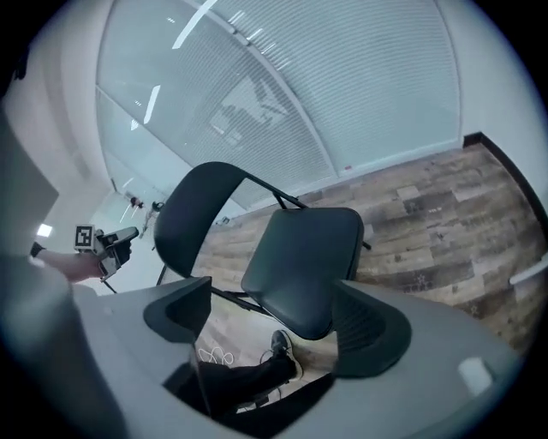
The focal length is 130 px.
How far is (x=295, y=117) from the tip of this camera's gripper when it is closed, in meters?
0.919

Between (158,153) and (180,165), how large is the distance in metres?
0.300

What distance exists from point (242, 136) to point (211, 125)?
10.17 inches

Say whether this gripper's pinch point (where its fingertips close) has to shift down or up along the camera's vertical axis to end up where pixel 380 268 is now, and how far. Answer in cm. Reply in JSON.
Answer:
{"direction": "down", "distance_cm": 21.0}

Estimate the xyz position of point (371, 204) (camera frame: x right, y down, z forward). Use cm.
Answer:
(65.9, -9.2, 74.3)

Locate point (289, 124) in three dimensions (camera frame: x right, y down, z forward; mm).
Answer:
(112, -614, 738)

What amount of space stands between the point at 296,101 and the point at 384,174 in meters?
0.799

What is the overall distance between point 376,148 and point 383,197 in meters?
0.356

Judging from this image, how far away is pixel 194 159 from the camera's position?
109.5 centimetres

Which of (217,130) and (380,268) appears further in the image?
(217,130)

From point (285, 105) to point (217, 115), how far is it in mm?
483

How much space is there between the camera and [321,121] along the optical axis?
677 mm

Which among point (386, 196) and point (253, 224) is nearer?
point (386, 196)

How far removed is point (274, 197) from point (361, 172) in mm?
858

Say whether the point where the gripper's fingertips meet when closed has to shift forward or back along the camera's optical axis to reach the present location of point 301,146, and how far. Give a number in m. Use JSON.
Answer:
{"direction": "forward", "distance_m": 0.742}

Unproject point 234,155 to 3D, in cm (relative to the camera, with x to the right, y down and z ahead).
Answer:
(-32.8, -53.1, 101.0)

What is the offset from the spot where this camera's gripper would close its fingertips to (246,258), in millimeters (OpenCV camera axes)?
(-260, 350, 1142)

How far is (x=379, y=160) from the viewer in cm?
76.7

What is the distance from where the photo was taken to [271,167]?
3.472 feet

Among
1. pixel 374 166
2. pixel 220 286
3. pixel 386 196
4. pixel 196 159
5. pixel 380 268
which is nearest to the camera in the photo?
pixel 380 268

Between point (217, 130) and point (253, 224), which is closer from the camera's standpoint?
point (217, 130)

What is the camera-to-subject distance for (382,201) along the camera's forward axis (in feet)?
2.284

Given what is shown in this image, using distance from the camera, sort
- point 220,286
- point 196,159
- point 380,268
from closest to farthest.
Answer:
point 380,268, point 196,159, point 220,286

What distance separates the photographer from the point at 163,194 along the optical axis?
1724mm

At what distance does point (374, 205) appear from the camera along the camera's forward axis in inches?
28.45

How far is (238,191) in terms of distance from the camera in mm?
1402

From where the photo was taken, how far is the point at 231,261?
53.99 inches
